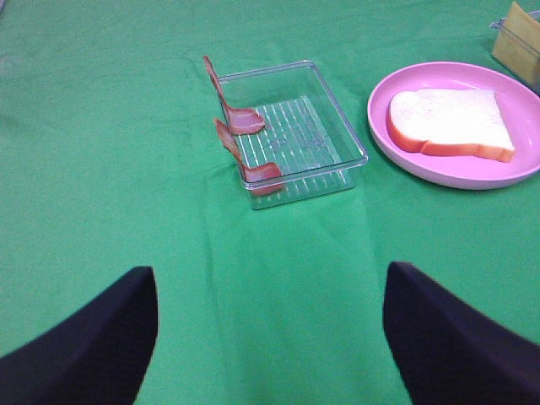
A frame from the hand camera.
pointing line of jaws within 1 inch of the bacon near 245,120
no
Please say if the plate near 460,172 is on the left or right of the tool.
right
In gripper-forward terms, how far away is the bacon near 245,120 from the tips?
around 17.1 inches
